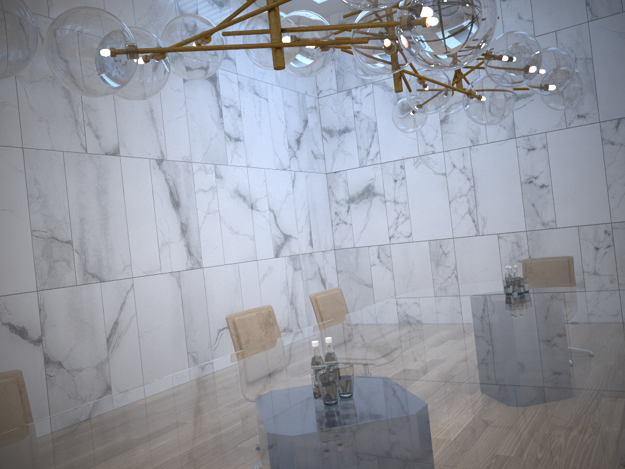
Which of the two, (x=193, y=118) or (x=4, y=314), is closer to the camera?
(x=4, y=314)

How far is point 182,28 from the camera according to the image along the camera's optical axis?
90.3 inches

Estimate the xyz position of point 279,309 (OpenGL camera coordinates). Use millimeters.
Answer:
(-460, -1034, -7485)

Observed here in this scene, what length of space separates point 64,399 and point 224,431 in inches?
145

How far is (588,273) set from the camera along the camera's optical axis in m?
6.82

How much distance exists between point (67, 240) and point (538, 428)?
4526mm

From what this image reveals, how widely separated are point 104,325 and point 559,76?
173 inches

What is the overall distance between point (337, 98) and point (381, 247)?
249 centimetres

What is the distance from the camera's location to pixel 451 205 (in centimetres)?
775

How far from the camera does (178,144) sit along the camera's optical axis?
20.4ft

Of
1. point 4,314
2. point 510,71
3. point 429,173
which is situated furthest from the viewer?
point 429,173

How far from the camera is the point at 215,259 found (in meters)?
6.54

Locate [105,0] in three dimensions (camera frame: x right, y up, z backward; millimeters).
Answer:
(-2129, 2406, -5579)

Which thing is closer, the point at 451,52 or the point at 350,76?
the point at 451,52

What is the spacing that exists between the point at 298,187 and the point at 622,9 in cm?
471

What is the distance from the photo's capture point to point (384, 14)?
208cm

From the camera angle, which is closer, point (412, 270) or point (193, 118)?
point (193, 118)

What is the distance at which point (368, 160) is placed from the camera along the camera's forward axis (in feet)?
27.7

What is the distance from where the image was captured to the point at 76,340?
4945 millimetres

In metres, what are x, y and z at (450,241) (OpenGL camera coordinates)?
(1.98, -0.10, -7.78)

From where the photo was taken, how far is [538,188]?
7097 mm

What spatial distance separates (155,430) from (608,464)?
4.50 ft

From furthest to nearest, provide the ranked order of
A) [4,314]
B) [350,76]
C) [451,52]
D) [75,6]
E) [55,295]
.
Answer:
[350,76]
[75,6]
[55,295]
[4,314]
[451,52]
